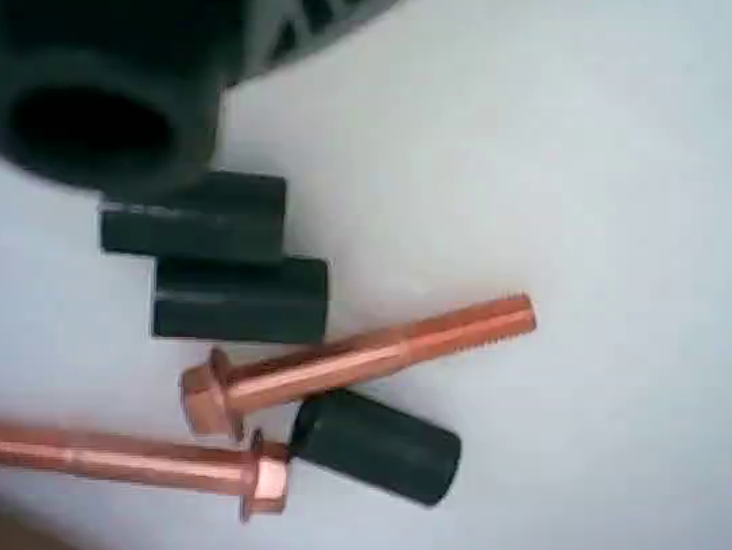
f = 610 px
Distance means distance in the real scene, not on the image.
1. How far off is pixel (239, 409) from pixel (328, 372)? Reply in plain English.
~4.1 cm
2. Please report the distance between the lens and pixel (340, 422). Reply in plain English.
I'd estimate 28.0 cm.
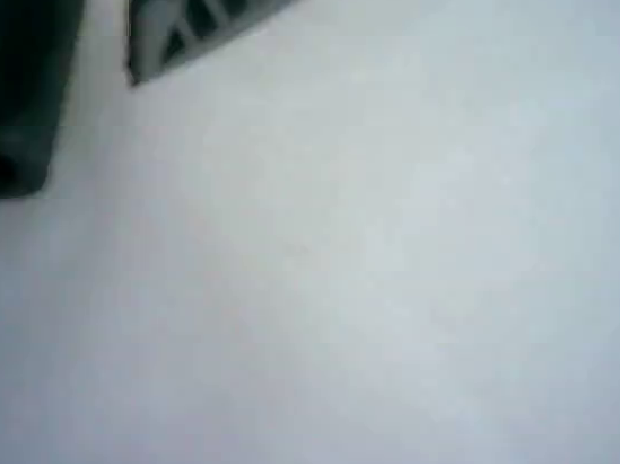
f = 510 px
3. How far off is pixel (116, 38) from pixel (305, 84)? Reply in plain English.
~5.4 cm
4. Please report the distance between the lens and pixel (105, 42). Reply in plain English.
I'd estimate 14.1 cm.
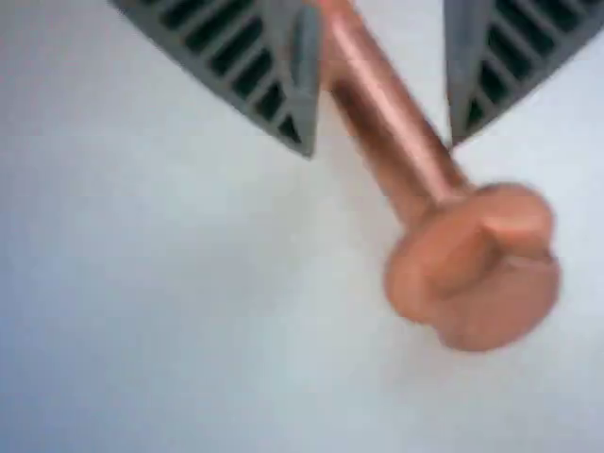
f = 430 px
5. How far off is pixel (89, 108) from pixel (65, 137)? Reply in plain English.
~1.5 cm
6. Please report the distance between the lens and pixel (65, 137). Reply in plain English.
I'd estimate 13.3 cm.
